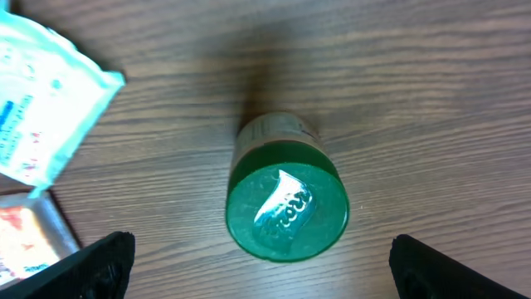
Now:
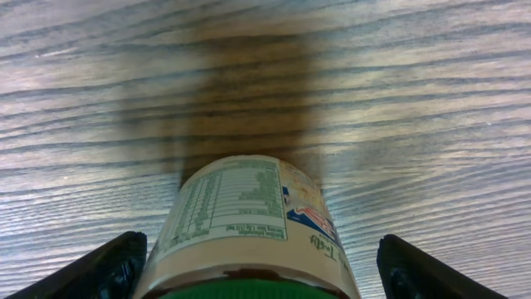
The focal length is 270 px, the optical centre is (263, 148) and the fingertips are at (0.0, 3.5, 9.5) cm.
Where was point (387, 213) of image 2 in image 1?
[356, 152]
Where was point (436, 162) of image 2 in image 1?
[382, 121]
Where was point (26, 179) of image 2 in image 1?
[152, 125]
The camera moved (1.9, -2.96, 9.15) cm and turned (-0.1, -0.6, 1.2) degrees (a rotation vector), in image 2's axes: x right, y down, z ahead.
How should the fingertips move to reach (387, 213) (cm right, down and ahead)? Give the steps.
Match in image 1: (356, 152)
Lens distortion: small
Without the rotation = (356, 152) rotated by (0.1, 0.6, -1.2) degrees = (359, 150)
Disparity in y = 150 − 213 = -63 px
Pixels from centre = 150 − 148 = 2 px
Depth = (focal length × move down − pixels from centre × move ahead) ÷ disparity = (270 × (-2.96) − 2 × 9.15) ÷ (-63) = (-799.2 − 18.3) ÷ (-63) = -817.5 ÷ (-63) = 13.0 cm
Right of the camera = (x − centre x) × depth ÷ focal length = (387 − 263) × 13.0 ÷ 270 = 6.0 cm
Down from the camera = (y − centre y) × depth ÷ focal length = (213 − 148) × 13.0 ÷ 270 = 3.1 cm
Offset = (right, down, depth) − fingertips = (6.0, 3.1, 13.0) − (0.0, 3.5, 9.5) = (6.0, -0.4, 3.5) cm
Between the fingers? no
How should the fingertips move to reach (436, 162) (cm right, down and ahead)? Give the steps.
Match in image 1: (382, 121)
Lens distortion: small
Without the rotation = (382, 121) rotated by (0.1, 0.6, -1.2) degrees = (385, 118)
Disparity in x = 385 − 436 = -51 px
Pixels from centre = 385 − 263 = 122 px
Depth = (focal length × move right − pixels from centre × move ahead) ÷ disparity = (270 × 1.9 − 122 × 9.15) ÷ (-51) = (513 − 1116.3) ÷ (-51) = -603.3 ÷ (-51) = 11.8 cm
Right of the camera = (x − centre x) × depth ÷ focal length = (436 − 263) × 11.8 ÷ 270 = 7.6 cm
Down from the camera = (y − centre y) × depth ÷ focal length = (162 − 148) × 11.8 ÷ 270 = 0.6 cm
Offset = (right, down, depth) − fingertips = (7.6, 0.6, 11.8) − (0.0, 3.5, 9.5) = (7.6, -2.9, 2.3) cm
Between the fingers? no
